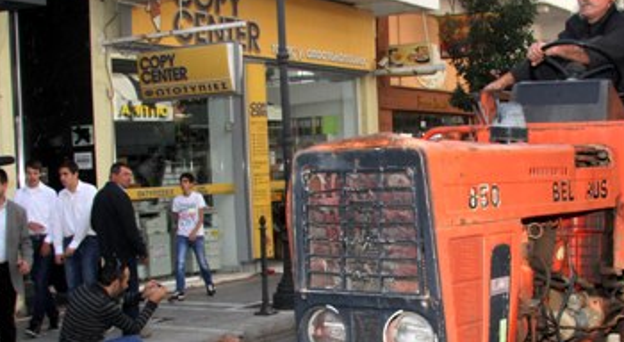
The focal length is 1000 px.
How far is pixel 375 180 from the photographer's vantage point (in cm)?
329

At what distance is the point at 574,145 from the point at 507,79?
1.32 metres

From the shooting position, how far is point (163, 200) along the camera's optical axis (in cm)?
1509

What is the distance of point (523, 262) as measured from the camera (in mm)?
3517

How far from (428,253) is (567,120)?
1.55m

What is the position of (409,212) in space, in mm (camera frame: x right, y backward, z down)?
(316, -3209, 135)

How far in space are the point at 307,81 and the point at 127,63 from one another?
15.2 ft

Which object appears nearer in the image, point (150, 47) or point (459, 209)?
point (459, 209)

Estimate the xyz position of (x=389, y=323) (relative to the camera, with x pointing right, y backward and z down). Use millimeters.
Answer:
(257, -3277, 504)

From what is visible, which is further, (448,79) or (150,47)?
(448,79)

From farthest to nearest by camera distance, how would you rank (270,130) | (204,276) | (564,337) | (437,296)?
(270,130) → (204,276) → (564,337) → (437,296)

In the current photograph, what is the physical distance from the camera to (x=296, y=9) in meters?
16.7

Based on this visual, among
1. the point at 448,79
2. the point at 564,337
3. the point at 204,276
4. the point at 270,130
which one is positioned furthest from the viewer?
the point at 448,79

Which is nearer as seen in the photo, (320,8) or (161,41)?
(161,41)

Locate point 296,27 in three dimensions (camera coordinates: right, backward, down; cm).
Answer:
(-22, -1671, -237)

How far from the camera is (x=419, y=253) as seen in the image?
125 inches

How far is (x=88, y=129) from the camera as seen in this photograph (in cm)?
1389

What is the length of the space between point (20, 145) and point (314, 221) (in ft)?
35.0

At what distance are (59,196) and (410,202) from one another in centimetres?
920

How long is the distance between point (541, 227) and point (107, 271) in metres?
6.45

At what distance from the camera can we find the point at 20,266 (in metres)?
9.52

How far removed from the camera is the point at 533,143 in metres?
4.07

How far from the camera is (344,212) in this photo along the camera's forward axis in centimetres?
339
